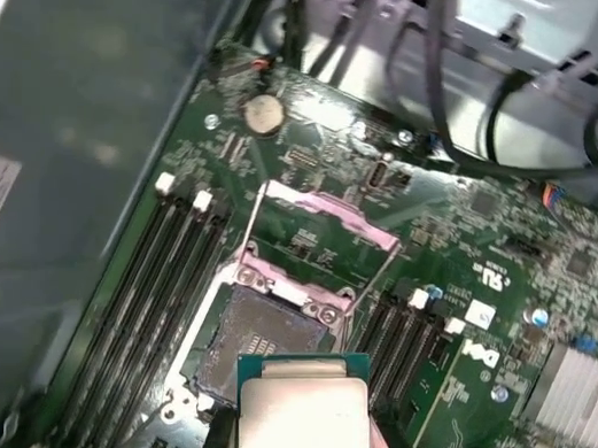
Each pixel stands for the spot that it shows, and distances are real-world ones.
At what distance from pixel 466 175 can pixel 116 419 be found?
0.22 meters

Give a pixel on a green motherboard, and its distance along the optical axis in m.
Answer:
(507, 247), 0.241 m

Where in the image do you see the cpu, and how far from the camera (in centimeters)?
(302,435), 14.7 centimeters

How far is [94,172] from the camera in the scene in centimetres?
18.1

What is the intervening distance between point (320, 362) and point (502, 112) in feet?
0.60

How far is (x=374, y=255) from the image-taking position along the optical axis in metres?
0.24

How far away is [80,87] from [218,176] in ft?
0.32

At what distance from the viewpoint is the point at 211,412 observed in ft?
0.75

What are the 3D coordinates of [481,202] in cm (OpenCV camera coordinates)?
(9.5, -1.1, 24.2)

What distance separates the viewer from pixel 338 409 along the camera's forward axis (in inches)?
5.88

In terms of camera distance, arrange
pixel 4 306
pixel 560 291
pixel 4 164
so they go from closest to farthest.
1. pixel 4 164
2. pixel 4 306
3. pixel 560 291

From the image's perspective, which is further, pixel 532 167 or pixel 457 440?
pixel 532 167

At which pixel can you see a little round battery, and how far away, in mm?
(265, 113), 235 mm

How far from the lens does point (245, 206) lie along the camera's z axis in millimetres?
238

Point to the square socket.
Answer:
(256, 327)

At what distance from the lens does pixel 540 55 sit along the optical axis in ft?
0.54

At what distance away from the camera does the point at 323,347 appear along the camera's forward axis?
0.755ft

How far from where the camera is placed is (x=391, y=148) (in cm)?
24.3

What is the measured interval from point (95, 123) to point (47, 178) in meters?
0.03

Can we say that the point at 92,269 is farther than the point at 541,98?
No

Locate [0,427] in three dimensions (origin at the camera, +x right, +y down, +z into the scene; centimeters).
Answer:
(-14.0, 9.5, 20.1)
